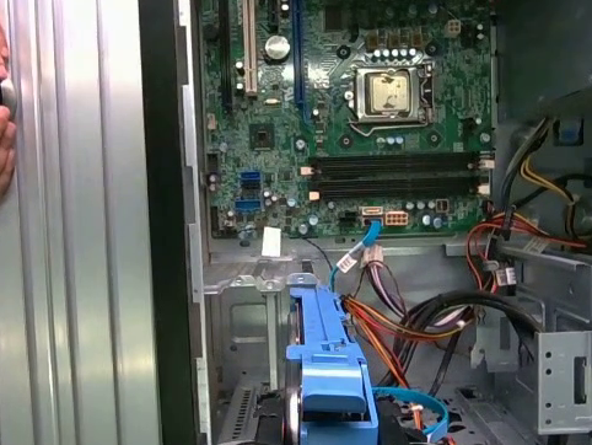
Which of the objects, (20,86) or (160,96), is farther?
(20,86)

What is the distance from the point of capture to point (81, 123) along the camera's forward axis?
1.427 feet

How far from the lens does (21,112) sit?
434mm

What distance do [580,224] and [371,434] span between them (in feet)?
1.24

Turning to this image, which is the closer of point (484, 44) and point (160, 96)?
point (160, 96)

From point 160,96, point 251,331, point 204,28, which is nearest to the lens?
point 160,96

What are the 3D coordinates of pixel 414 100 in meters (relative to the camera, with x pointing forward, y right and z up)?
(0.413, 0.100, 0.103)

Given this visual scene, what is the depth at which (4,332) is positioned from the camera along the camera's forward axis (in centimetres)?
44.4

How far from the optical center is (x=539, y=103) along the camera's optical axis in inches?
13.98

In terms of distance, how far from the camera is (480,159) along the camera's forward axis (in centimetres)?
40.6

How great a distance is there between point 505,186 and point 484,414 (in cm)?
19.2

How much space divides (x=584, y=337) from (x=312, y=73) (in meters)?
0.28

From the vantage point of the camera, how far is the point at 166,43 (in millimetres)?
260

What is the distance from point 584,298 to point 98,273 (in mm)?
385

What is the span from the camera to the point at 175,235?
0.27m

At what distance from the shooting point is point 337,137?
1.377 feet

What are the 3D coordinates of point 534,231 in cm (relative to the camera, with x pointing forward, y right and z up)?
(38.0, 18.7, -0.7)

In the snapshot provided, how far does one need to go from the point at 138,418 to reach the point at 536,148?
1.399 feet

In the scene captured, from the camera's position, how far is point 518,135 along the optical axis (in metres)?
0.43

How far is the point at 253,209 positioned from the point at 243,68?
0.12 metres

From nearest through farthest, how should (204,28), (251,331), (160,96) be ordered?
1. (160,96)
2. (204,28)
3. (251,331)

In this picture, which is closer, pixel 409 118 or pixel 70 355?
pixel 409 118

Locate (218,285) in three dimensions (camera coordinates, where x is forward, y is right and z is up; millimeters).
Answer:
(287, -46, -38)
